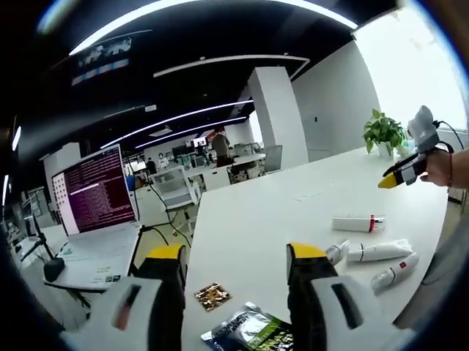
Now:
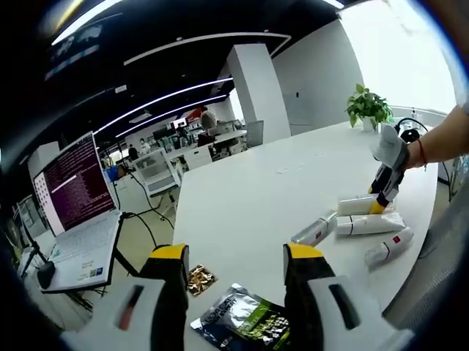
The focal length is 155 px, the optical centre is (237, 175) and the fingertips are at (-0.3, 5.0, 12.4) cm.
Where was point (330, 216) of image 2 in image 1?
[342, 244]
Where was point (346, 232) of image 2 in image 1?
[356, 258]
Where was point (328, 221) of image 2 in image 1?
[340, 249]
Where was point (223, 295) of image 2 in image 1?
[236, 311]
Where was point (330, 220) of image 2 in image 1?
[343, 247]
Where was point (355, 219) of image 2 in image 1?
[365, 246]
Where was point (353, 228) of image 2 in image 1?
[363, 255]
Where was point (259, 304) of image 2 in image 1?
[270, 322]
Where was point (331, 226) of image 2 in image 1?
[343, 253]
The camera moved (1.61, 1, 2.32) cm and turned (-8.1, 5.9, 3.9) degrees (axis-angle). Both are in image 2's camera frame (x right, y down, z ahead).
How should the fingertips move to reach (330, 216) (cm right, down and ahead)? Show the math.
Same point in image 1: (342, 244)
Lens distortion: too large to triangulate
Depth by eye: about 27.9 cm
Right of the camera: about 19.8 cm
Down from the camera: about 8.7 cm
Offset = (right, down, depth) - fingertips = (19.8, 8.7, 27.9) - (-0.3, 5.0, 12.4) = (20.1, 3.7, 15.5) cm
Between the fingers? no
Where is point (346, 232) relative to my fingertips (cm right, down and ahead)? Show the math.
Same point in image 1: (356, 258)
Lens distortion: too large to triangulate
Depth by eye: about 23.5 cm
Right of the camera: about 21.5 cm
Down from the camera: about 11.1 cm
Offset = (right, down, depth) - fingertips = (21.5, 11.1, 23.5) - (-0.3, 5.0, 12.4) = (21.8, 6.1, 11.1) cm
Between the fingers? no
